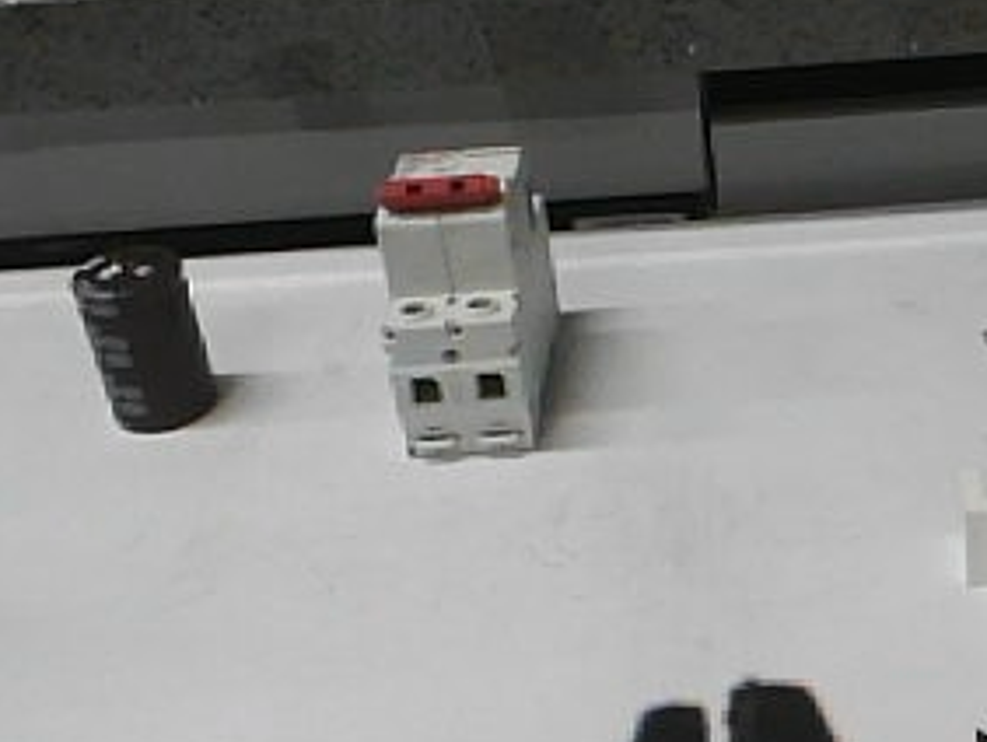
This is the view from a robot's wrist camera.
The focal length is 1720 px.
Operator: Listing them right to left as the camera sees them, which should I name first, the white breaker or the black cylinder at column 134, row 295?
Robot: the white breaker
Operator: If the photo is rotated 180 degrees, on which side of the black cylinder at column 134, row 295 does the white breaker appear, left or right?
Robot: left
